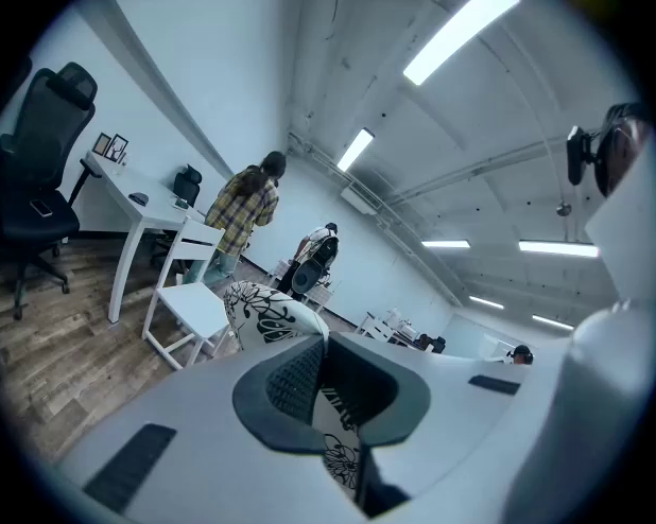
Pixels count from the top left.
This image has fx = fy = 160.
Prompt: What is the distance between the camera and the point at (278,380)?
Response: Approximately 6.2 cm.

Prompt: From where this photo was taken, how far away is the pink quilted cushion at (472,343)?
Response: I can't answer that: there isn't a pink quilted cushion in the photo.

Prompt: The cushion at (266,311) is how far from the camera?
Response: Around 11.0 cm.

